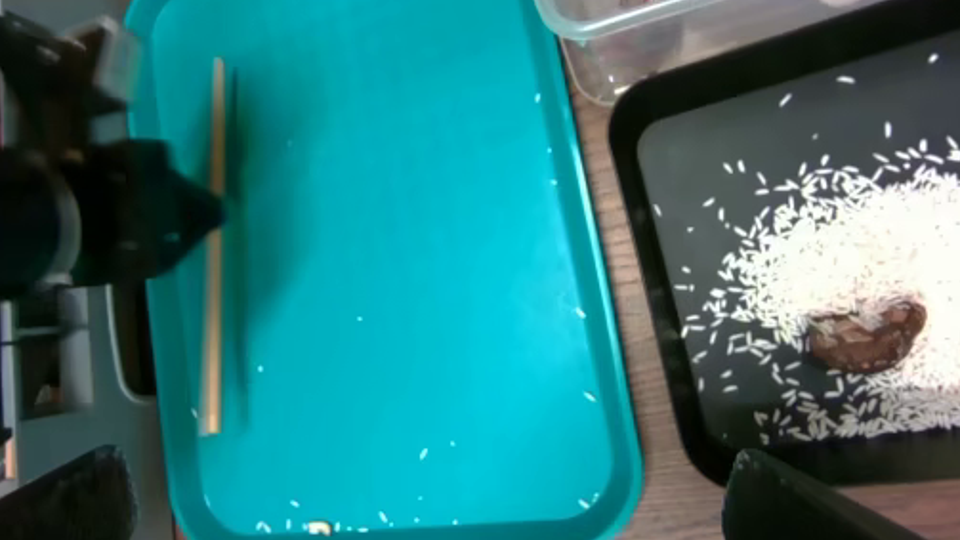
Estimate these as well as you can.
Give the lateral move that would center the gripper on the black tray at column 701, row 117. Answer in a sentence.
The arm's lateral step to align the jaws with the black tray at column 701, row 117 is 5.3 inches to the right.
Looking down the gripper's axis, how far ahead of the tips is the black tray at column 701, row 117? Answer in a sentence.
The axial distance from the jaws to the black tray at column 701, row 117 is 9.2 inches.
